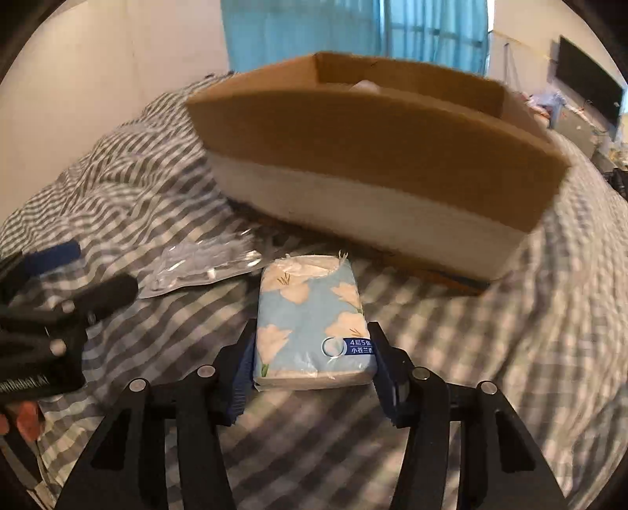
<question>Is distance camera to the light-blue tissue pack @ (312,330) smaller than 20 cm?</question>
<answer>Yes.</answer>
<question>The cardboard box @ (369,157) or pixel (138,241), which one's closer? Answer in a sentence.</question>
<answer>In the comparison between pixel (138,241) and the cardboard box @ (369,157), the closer to the camera is the cardboard box @ (369,157).</answer>
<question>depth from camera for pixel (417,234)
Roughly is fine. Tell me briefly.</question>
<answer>Pixel (417,234) sits 11 cm from the camera.</answer>
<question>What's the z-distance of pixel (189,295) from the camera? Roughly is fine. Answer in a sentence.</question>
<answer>The distance between the camera and pixel (189,295) comes out to 14 cm.</answer>
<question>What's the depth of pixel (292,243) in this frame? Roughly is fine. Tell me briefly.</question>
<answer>In camera coordinates, pixel (292,243) has a depth of 17 cm.</answer>
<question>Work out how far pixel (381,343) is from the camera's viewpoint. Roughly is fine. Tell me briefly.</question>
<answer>The distance from the camera to pixel (381,343) is 9 cm.</answer>
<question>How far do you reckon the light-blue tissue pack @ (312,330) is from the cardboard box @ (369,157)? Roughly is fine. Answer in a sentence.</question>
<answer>The real-world distance between the light-blue tissue pack @ (312,330) and the cardboard box @ (369,157) is approximately 8 cm.</answer>
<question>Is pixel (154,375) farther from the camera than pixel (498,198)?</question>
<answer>Yes.</answer>
